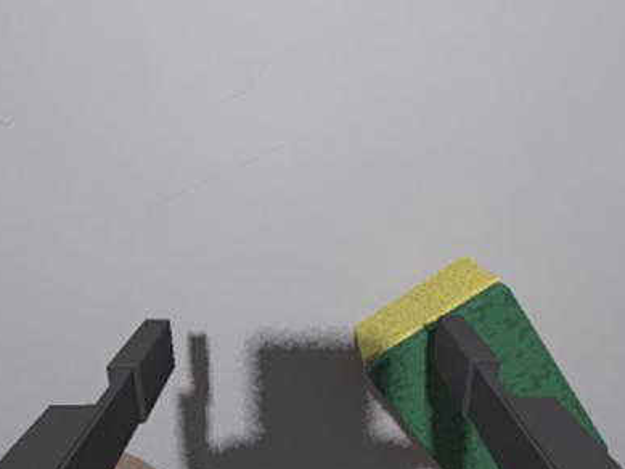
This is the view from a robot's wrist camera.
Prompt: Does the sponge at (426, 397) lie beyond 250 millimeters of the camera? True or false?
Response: false

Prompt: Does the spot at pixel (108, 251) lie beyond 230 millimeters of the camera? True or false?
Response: false

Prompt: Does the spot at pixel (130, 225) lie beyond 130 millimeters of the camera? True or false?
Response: true

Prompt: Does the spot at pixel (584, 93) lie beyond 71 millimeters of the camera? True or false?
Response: true

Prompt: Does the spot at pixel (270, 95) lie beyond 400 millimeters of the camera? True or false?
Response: false

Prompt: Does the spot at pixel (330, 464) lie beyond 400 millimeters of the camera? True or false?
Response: false

